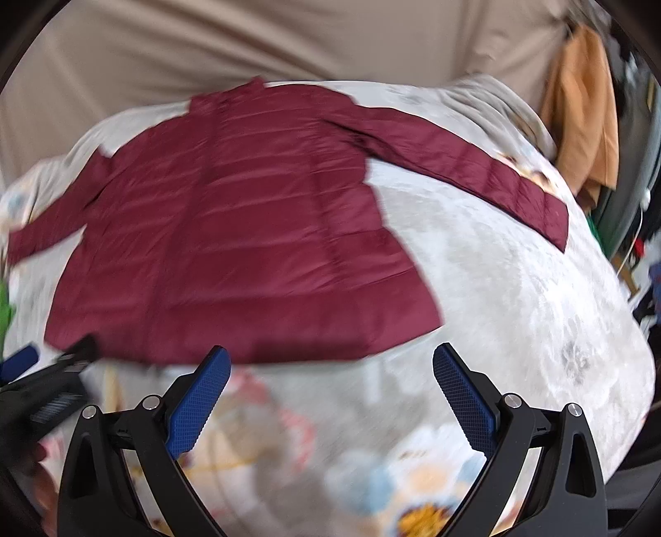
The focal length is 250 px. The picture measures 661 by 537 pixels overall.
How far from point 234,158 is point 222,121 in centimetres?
15.2

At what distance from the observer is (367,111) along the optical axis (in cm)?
42.0

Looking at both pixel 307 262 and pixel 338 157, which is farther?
pixel 338 157

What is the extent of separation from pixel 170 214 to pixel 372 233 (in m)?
0.266

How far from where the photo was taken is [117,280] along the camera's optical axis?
8.88 inches

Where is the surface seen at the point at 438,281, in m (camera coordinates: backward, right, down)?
(-0.266, 0.121, 0.007)

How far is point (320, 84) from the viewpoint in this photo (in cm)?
49.2

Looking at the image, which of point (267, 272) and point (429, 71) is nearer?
point (267, 272)

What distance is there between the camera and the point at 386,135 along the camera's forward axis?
38.0 centimetres

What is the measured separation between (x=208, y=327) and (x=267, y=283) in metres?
0.070

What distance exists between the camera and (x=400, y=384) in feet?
0.694

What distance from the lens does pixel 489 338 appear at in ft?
0.773

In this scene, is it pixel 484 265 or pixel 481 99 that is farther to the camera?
pixel 481 99

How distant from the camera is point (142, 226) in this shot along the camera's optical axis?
0.902 feet

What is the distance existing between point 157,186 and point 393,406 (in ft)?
1.436

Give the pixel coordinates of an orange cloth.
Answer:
[583, 108]

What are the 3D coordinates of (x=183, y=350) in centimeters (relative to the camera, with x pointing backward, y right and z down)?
(-19.6, -13.5, 6.8)

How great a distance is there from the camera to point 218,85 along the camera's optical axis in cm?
45.8
